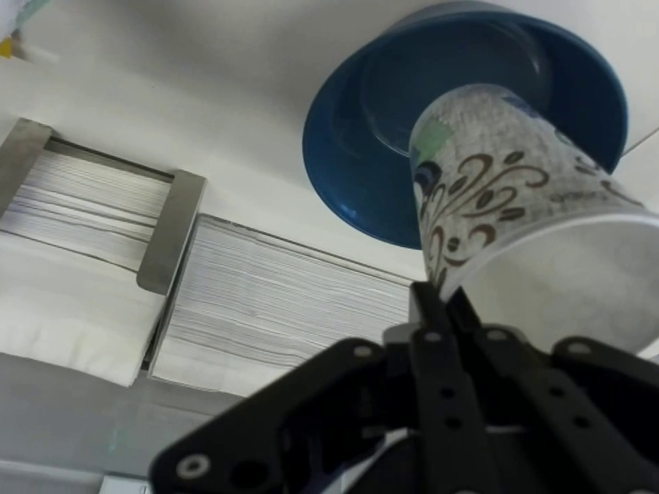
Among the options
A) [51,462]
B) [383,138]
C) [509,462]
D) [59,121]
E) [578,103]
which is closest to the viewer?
[509,462]

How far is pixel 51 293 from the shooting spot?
0.420 metres

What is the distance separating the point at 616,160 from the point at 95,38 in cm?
33.1

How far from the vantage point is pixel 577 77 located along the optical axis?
28.0 cm

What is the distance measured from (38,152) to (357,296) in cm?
28.9

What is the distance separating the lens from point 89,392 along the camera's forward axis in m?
0.484

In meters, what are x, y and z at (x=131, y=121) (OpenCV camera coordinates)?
(-0.150, -0.096, 0.390)

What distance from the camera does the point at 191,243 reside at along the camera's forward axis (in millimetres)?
452

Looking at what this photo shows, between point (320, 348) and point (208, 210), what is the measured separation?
0.529 feet

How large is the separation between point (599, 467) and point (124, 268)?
1.184 feet

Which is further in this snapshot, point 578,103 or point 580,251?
point 578,103

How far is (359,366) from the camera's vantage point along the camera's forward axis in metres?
0.113

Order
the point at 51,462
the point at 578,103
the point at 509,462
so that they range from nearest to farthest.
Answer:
the point at 509,462 → the point at 578,103 → the point at 51,462

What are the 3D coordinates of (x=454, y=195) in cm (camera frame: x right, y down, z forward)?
(4.3, -1.8, 17.0)

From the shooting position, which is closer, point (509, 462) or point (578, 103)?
point (509, 462)

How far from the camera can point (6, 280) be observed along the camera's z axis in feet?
1.362

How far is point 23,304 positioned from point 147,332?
107 mm

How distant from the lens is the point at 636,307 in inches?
6.82

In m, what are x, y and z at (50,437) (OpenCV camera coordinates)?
(-0.247, 0.169, 0.457)

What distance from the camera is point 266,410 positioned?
99 millimetres

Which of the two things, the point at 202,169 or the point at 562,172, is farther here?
the point at 202,169

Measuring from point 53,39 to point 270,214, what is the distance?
0.675ft

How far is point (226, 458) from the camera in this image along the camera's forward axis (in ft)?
0.285
